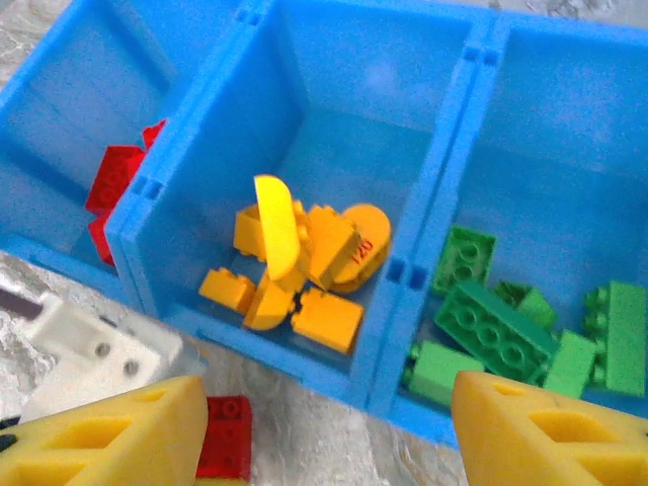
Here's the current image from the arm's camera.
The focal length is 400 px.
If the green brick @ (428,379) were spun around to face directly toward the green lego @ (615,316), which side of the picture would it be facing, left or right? right
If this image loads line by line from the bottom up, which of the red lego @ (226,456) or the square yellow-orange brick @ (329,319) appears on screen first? the red lego
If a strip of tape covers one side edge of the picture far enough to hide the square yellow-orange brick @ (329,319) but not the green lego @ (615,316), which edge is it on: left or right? left
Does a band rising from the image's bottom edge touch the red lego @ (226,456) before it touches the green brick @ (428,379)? yes
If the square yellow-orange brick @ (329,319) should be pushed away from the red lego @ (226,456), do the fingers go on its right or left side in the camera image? left
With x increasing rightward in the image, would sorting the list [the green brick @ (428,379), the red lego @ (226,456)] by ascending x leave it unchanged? no
